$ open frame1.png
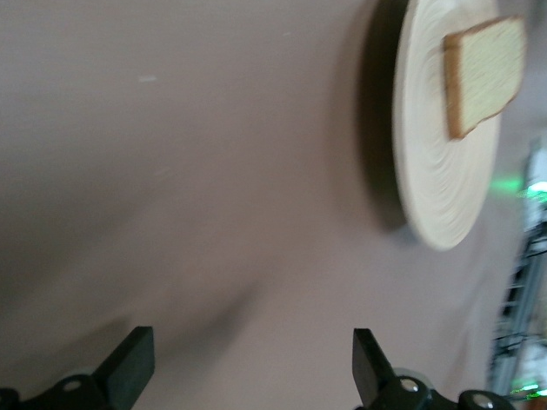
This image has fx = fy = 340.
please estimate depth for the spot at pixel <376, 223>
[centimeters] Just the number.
31.3
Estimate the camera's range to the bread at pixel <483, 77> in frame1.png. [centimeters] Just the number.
37.9
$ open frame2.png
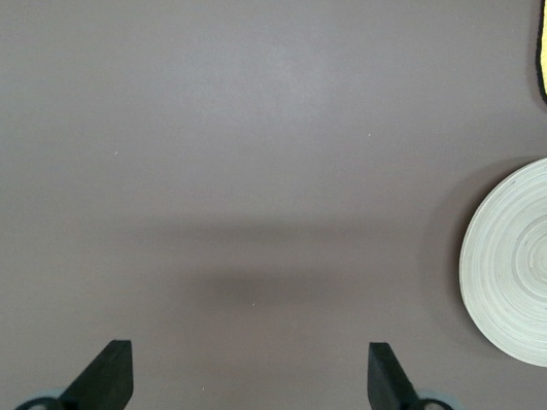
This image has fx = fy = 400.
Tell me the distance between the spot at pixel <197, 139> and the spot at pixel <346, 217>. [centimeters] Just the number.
22.6
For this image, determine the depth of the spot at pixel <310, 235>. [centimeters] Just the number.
54.7
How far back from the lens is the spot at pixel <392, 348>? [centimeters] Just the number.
57.9
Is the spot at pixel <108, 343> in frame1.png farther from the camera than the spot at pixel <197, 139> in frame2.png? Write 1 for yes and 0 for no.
0
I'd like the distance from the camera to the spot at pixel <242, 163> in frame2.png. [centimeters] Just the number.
53.1
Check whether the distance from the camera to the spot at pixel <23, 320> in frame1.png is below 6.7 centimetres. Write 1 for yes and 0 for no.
0
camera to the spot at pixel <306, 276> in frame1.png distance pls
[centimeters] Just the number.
24.8
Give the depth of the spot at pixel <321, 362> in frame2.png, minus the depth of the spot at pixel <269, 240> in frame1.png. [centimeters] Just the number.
36.4
